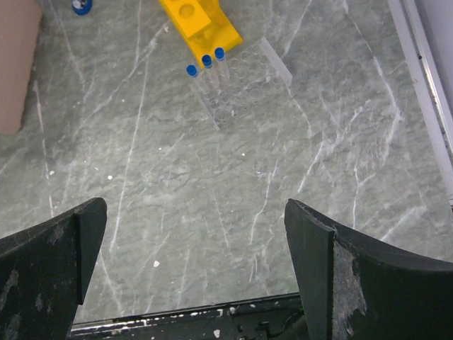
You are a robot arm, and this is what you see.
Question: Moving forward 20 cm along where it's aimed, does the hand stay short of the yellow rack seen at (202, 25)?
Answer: Yes.

